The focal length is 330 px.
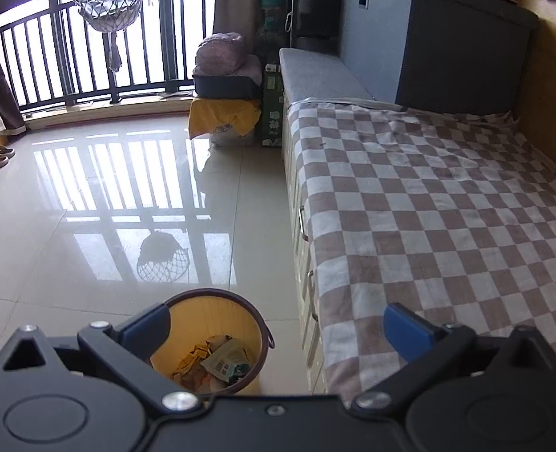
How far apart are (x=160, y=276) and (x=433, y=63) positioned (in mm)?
1000

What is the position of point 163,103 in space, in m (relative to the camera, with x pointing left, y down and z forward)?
(0.769, -0.820, 2.030)

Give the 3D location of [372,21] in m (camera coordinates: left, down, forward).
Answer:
(-0.263, -0.572, 0.770)

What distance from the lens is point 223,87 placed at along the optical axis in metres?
1.449

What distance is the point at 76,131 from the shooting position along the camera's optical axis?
194.3cm

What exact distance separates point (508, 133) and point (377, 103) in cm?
36.8

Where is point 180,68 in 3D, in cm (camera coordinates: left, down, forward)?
(65.5, -105.1, 197.2)

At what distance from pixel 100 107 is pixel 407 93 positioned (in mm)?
2108

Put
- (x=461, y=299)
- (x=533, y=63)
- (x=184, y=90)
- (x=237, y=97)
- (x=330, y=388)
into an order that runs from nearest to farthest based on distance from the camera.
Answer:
1. (x=330, y=388)
2. (x=461, y=299)
3. (x=533, y=63)
4. (x=237, y=97)
5. (x=184, y=90)

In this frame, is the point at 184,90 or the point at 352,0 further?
the point at 184,90

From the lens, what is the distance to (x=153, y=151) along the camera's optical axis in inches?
66.49

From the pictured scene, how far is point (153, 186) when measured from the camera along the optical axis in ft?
4.684

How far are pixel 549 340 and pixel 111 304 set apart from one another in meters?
1.081

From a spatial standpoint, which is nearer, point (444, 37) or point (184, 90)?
point (444, 37)

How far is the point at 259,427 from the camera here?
50 millimetres

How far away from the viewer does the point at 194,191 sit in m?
1.405

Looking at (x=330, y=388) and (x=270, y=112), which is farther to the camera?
(x=270, y=112)

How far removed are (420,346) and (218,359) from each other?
2.256 ft

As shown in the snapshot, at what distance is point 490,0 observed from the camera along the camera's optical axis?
0.488 m

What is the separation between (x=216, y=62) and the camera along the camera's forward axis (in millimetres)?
1387

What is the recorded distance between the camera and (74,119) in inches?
79.62

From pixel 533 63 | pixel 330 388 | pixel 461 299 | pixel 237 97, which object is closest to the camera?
pixel 330 388

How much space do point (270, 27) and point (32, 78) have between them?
1851 mm
